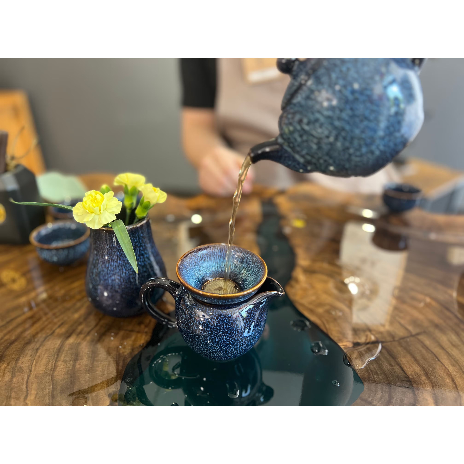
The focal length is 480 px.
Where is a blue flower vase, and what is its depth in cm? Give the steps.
Location: (119, 272)
Edge pixels: (109, 315), (145, 217)
Apparent size = √((145 - 109)² + (315 - 217)²) = 104 px
True size ≈ 10.5 cm
Depth = focal length · true size / apparent size = 480 · 10.5 / 104 = 48.5 cm
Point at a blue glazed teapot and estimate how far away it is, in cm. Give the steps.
Location: (345, 115)
Edge pixels: (251, 150), (421, 88)
Apparent size = √((421 - 251)² + (150 - 88)²) = 181 px
True size ≈ 14.7 cm
Depth = focal length · true size / apparent size = 480 · 14.7 / 181 = 39.0 cm
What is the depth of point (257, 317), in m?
0.444
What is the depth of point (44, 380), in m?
0.449
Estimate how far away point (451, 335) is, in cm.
49.9
